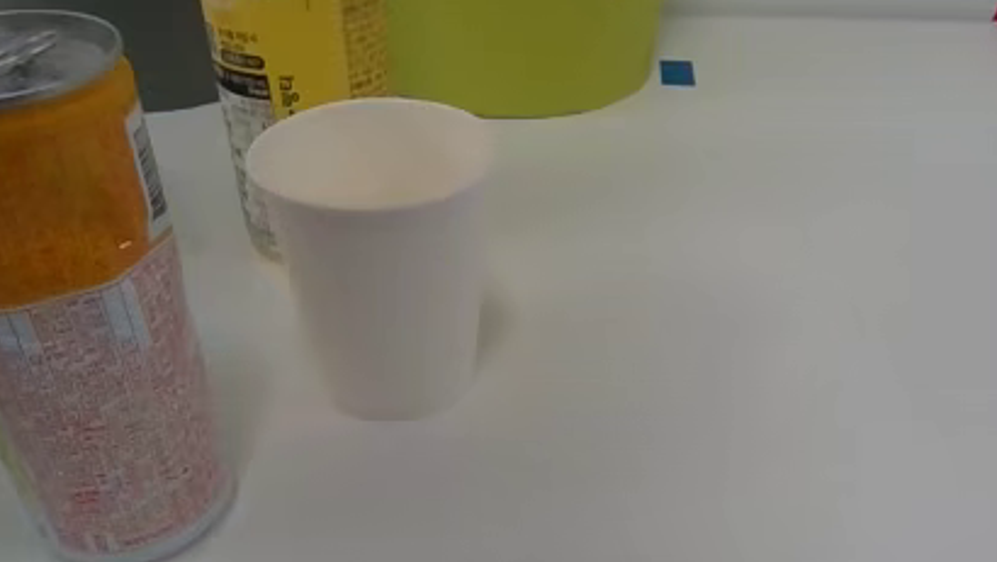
[INFO] the pale paper cup @ <373, 254> breadth (mm): 58
[INFO] length estimate for the pale paper cup @ <373, 254> (mm): 101
[INFO] camera proximity the orange can @ <83, 295> vs the pale paper cup @ <373, 254>: orange can
